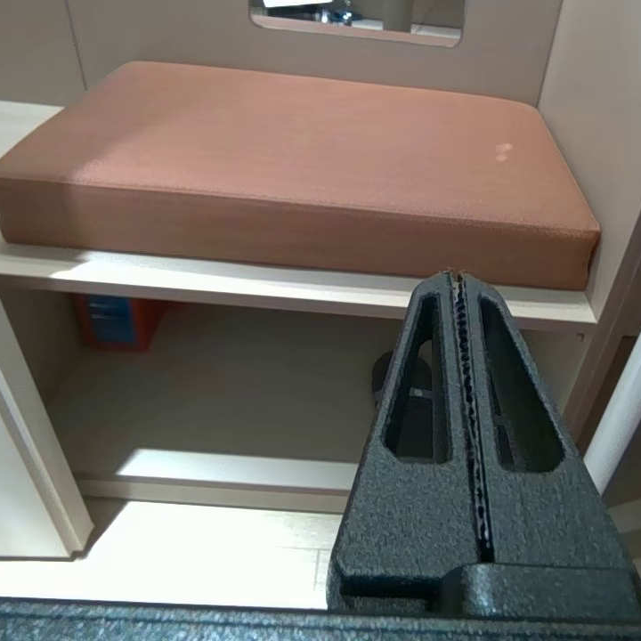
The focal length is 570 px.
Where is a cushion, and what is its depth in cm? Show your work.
Position in the image: (289, 169)
Opposite edges: (14, 146), (583, 195)
Size in the image = √((583 - 14)² + (195 - 146)²) = 571 px
Physical size ≈ 65.1 cm
Depth = focal length × physical size / size in the image = 570 × 65.1 / 571 = 65.0 cm
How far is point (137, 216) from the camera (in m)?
0.619
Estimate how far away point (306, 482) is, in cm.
84.7
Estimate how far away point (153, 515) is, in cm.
84.6
